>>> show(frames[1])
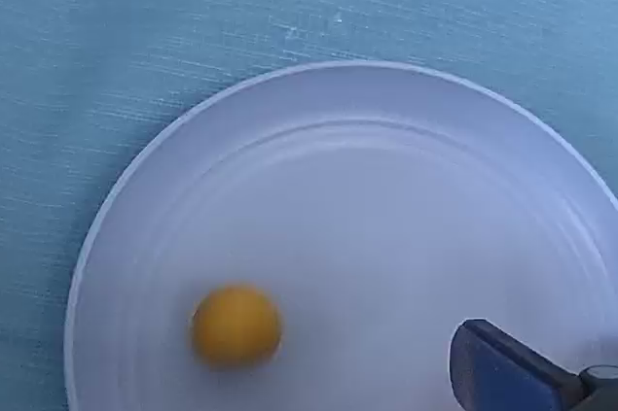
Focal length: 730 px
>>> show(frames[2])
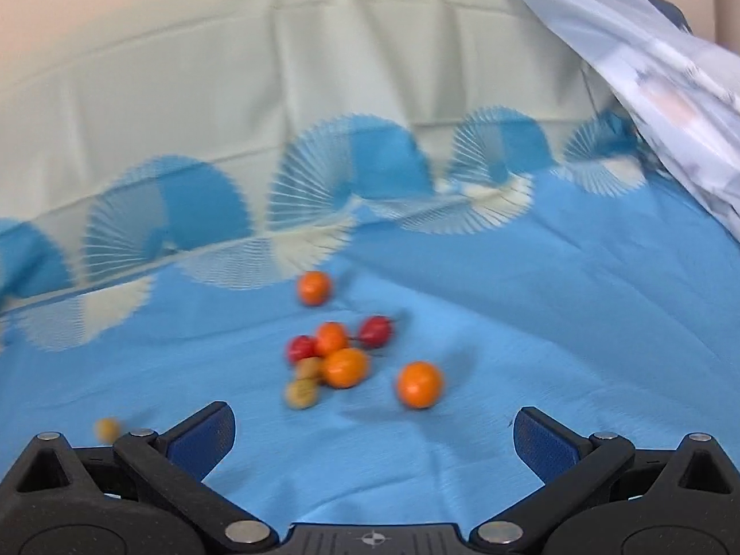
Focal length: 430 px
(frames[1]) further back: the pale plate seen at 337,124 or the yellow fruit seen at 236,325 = The pale plate
